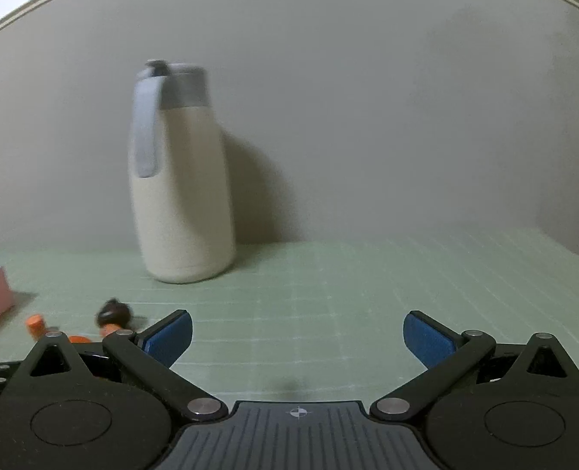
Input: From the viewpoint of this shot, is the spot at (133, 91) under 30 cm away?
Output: No.
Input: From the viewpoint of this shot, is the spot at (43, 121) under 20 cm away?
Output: No.
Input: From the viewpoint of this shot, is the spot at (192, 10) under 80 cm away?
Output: Yes.
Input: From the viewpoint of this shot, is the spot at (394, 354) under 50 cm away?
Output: Yes.
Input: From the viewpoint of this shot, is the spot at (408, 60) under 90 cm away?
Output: Yes.
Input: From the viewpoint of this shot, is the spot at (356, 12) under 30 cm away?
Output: No.
